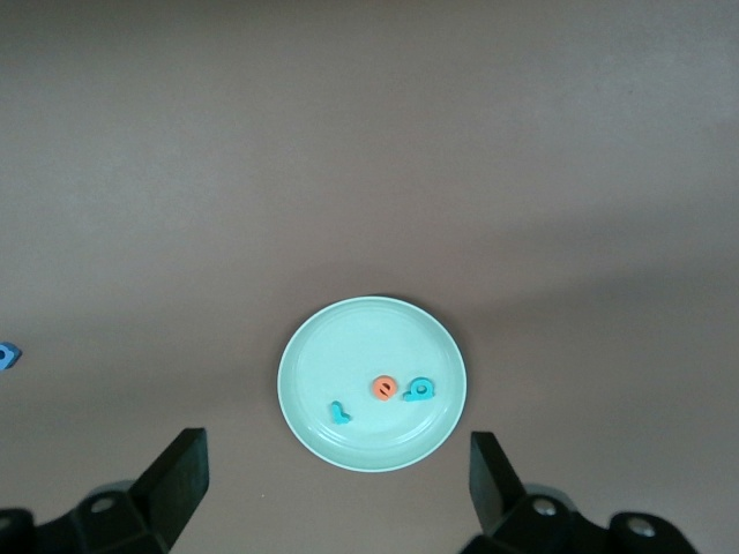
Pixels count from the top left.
How far off is the green plate at (335, 345) from whoever took this picture?
(A) 101.5 cm
(B) 215.4 cm
(C) 22.5 cm
(D) 47.8 cm
D
For this image, determine the depth of the spot at pixel (664, 468).
(A) 15.3 cm
(B) 50.7 cm
(C) 34.0 cm
(D) 22.8 cm
B
How far is the spot at pixel (36, 343) away from the green plate at (335, 345)?
(A) 48.4 cm
(B) 33.2 cm
B
Estimate how far from the lens the spot at pixel (120, 52) is.
(A) 63.1 cm
(B) 29.1 cm
(C) 92.9 cm
(D) 42.9 cm
D
Where along the depth axis is the spot at pixel (271, 369), counting from the camera?
(A) 382.1 cm
(B) 49.1 cm
(C) 97.3 cm
(D) 192.8 cm
B
Tell me the distance between the camera and the spot at pixel (75, 115).
(A) 61.9 cm
(B) 44.1 cm
B
What is the depth value of the spot at pixel (458, 133)?
(A) 43.9 cm
(B) 239.6 cm
(C) 77.3 cm
(D) 136.1 cm
A
Are the camera and the spot at pixel (36, 343) less than 30 cm apart?
(A) No
(B) Yes
A
